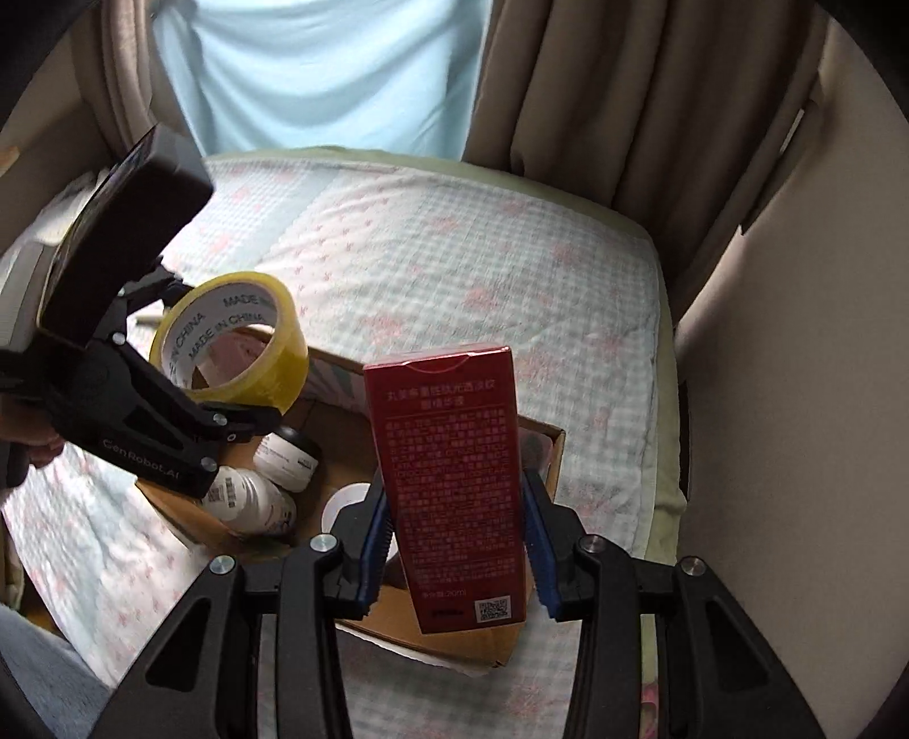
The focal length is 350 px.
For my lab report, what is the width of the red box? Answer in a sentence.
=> The real-world width of the red box is close to 1.5 inches.
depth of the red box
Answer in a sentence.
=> Judging by eye, the red box is 3.7 inches from the camera.
